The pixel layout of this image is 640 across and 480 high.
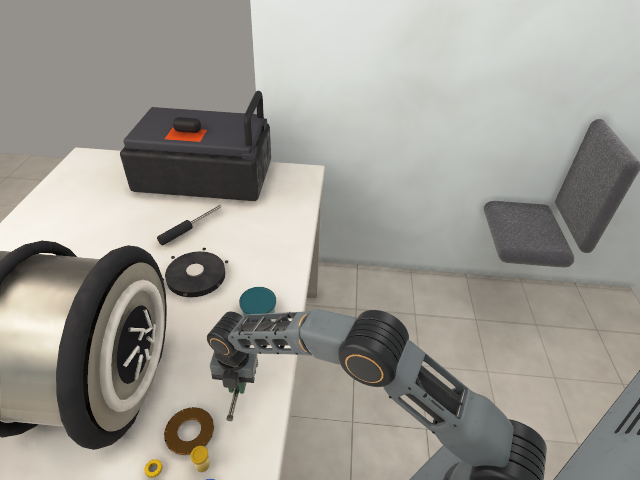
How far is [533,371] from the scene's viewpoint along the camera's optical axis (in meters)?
2.055

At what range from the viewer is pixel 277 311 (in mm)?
1317

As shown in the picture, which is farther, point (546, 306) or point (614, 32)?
point (546, 306)

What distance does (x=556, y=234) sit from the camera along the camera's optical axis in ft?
6.606

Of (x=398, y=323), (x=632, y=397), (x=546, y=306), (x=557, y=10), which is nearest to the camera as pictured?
(x=632, y=397)

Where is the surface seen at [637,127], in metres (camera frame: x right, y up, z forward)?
(1.332, 0.472, 1.898)

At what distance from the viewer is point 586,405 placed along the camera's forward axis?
193.6 centimetres

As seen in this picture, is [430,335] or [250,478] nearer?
[250,478]

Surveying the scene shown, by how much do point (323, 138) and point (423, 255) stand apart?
2.867ft

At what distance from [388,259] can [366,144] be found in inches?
28.44

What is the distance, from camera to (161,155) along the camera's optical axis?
63.66 inches

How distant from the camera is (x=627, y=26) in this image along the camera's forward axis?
1656 mm

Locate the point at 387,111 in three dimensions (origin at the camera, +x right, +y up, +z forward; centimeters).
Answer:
(29.0, 55.3, 194.5)

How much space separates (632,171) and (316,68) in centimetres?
125.1

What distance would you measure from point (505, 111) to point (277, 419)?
1.548 metres

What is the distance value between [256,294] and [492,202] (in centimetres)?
139.1

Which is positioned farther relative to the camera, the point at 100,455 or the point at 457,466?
the point at 100,455

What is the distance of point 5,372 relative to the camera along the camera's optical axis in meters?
0.831

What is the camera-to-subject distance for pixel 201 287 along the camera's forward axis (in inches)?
53.11

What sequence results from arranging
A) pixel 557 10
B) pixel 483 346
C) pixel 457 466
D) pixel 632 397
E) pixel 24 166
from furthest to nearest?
1. pixel 24 166
2. pixel 483 346
3. pixel 557 10
4. pixel 457 466
5. pixel 632 397

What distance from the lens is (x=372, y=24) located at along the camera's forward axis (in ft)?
5.658

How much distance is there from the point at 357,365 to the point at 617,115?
179.2 centimetres

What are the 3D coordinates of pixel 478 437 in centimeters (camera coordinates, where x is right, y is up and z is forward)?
(24.8, -31.0, 70.9)
